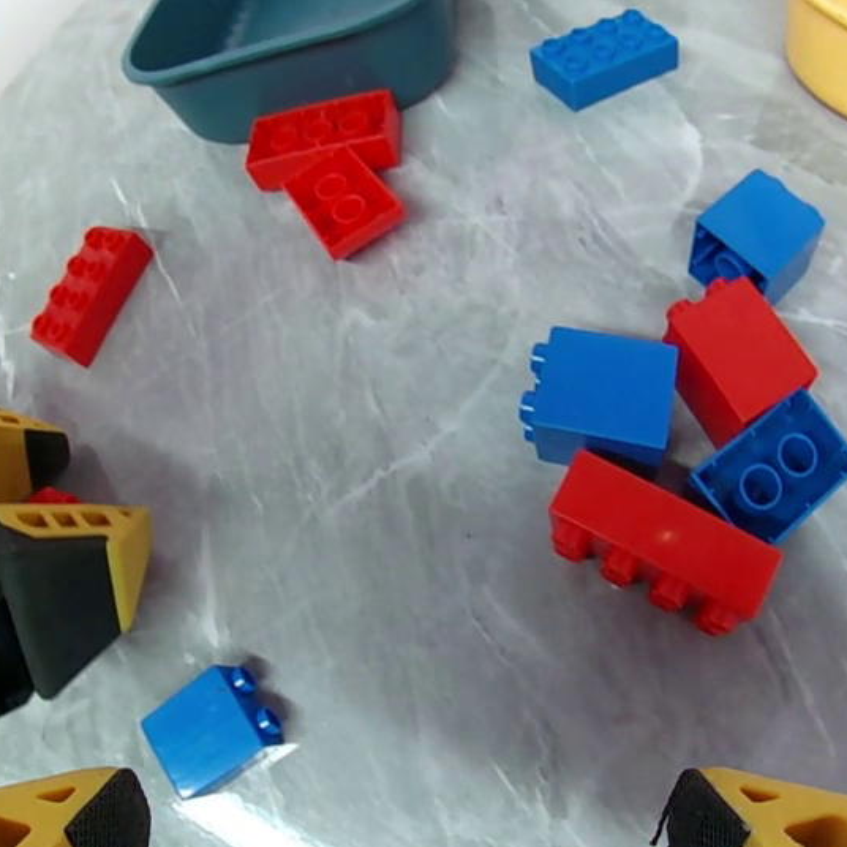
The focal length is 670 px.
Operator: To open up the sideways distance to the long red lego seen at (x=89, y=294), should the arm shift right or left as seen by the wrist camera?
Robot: right
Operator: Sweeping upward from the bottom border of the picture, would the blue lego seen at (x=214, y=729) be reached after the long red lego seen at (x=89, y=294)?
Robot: no
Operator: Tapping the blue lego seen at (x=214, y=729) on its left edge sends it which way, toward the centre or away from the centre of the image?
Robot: toward the centre
